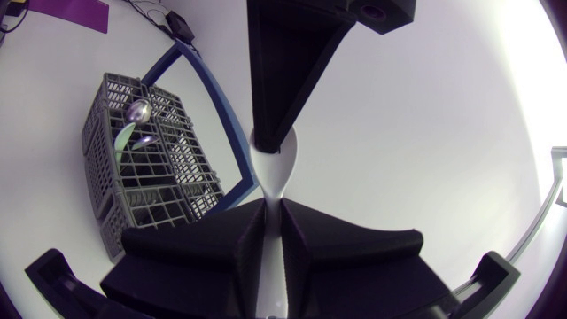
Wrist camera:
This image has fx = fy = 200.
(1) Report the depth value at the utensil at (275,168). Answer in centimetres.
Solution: 10.2 centimetres
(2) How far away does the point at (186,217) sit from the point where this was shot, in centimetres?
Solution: 18.3 centimetres
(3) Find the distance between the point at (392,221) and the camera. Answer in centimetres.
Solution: 62.2 centimetres
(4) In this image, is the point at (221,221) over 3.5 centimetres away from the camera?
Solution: Yes
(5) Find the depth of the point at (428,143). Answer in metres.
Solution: 0.580 metres
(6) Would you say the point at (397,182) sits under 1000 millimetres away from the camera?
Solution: Yes
